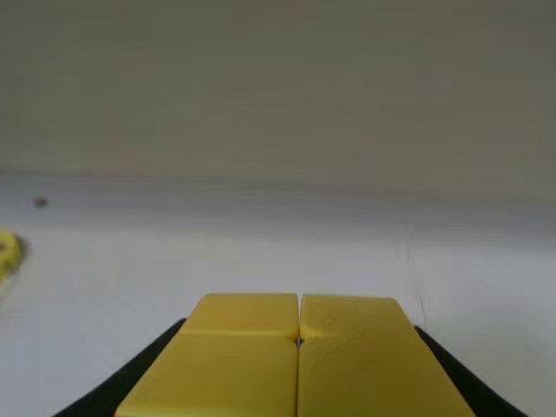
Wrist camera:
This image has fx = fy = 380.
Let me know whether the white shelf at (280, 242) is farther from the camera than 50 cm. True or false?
False.
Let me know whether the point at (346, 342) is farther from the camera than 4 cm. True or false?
True.
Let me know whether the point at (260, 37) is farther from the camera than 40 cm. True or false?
False.
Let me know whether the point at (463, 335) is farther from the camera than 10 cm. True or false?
True.
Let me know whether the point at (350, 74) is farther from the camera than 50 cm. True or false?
False.
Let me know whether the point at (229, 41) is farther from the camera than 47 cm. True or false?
False.
